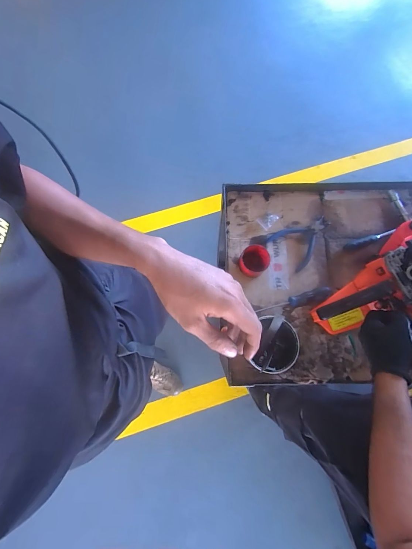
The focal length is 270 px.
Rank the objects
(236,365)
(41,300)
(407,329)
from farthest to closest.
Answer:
(236,365), (407,329), (41,300)

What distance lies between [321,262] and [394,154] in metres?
1.635

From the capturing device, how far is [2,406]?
21.4 cm

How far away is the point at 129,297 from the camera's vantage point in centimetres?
48.5

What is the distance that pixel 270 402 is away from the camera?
1.122 meters

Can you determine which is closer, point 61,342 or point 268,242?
point 61,342

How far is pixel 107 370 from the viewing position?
382 mm

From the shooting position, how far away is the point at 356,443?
660 mm

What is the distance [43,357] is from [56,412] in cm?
5.3

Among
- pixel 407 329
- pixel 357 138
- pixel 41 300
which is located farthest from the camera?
pixel 357 138

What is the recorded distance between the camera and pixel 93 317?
0.358 metres

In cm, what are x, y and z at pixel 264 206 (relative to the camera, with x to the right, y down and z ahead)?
(15.1, -17.7, 69.4)

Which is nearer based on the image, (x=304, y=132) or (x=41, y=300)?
(x=41, y=300)

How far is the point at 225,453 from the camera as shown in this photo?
4.189ft

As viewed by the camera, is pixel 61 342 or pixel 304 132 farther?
pixel 304 132

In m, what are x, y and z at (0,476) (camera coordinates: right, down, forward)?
(-0.149, 0.146, 0.212)

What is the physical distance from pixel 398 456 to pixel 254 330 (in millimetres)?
307

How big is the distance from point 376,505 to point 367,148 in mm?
1941

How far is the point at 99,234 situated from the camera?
313mm

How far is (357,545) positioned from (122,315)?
1.413 meters

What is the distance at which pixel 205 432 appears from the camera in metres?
1.354

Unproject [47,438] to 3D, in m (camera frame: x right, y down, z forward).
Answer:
(-0.138, 0.142, 0.250)

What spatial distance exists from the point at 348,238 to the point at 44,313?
67.1 centimetres
